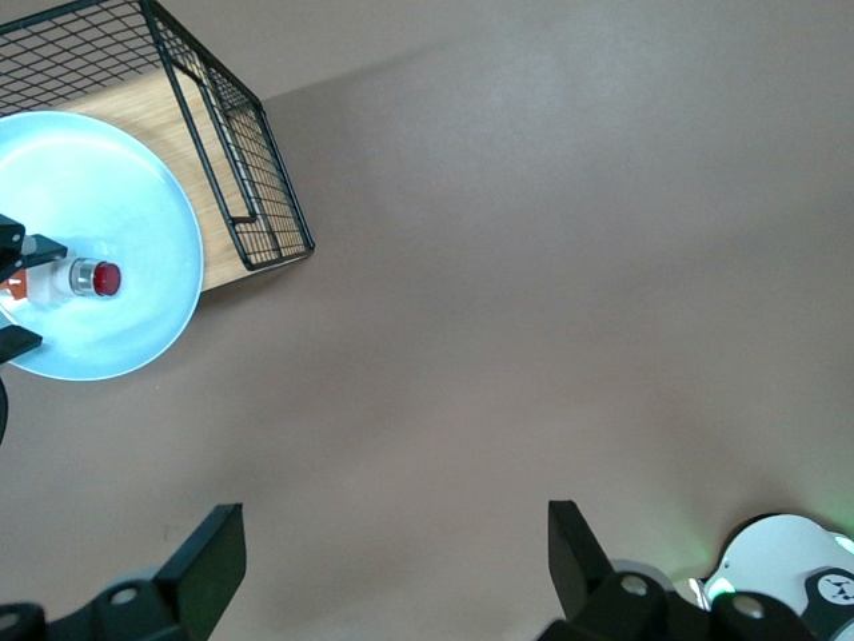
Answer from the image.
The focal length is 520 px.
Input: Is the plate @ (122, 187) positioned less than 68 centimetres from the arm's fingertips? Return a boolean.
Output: True
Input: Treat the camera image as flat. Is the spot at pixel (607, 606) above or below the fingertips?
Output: Below
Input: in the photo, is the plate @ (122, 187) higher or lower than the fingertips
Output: Higher
